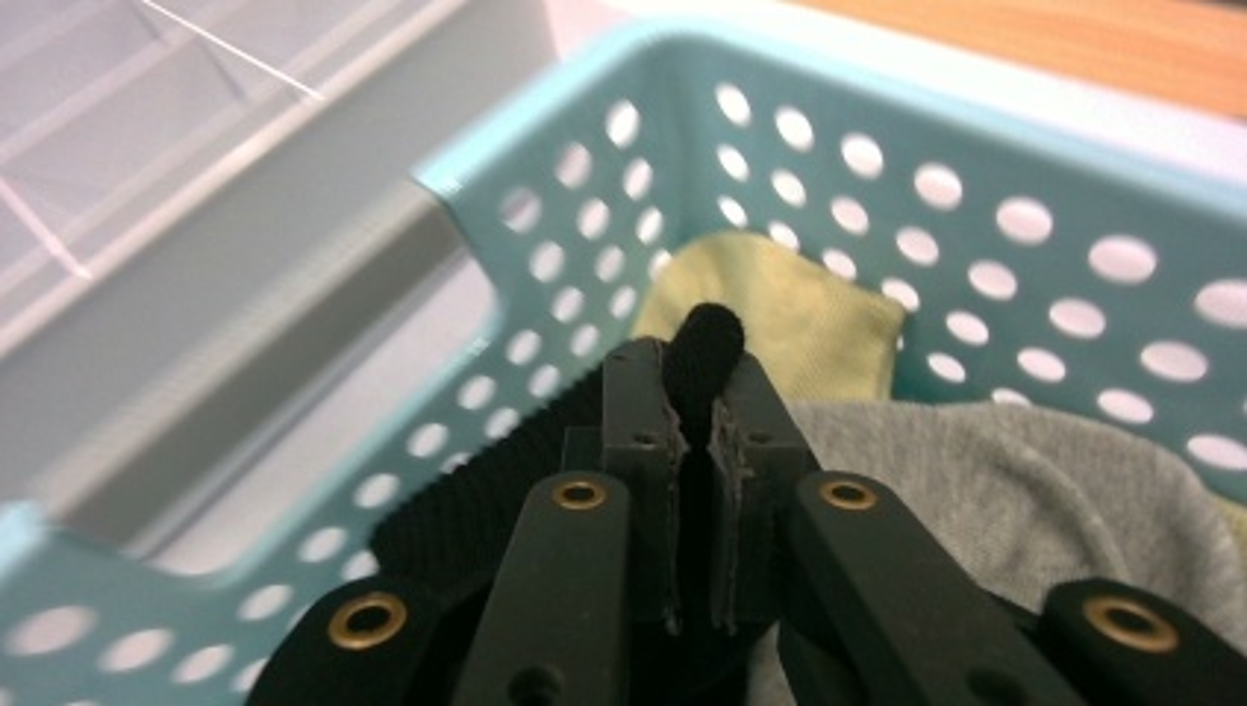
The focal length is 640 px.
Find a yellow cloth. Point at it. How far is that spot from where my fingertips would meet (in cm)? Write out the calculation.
Where the fingertips would meet: pixel (672, 390), depth ≈ 11.2 cm
Yellow cloth: pixel (801, 316), depth ≈ 14.5 cm
Forward = object depth - fingertip depth = 14.5 - 11.2 = 3.3 cm
Right of the fingertips ≈ 3.2 cm
Down from the fingertips ≈ -1.5 cm
Distance = √(forward² + right² + down²) = √(3.3² + 3.2² + (-1.5)²) = 4.8 cm
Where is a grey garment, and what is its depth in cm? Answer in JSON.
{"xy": [1016, 472], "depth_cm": 9.3}
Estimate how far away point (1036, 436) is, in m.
0.096
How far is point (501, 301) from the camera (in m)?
0.138
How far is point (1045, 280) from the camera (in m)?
0.111
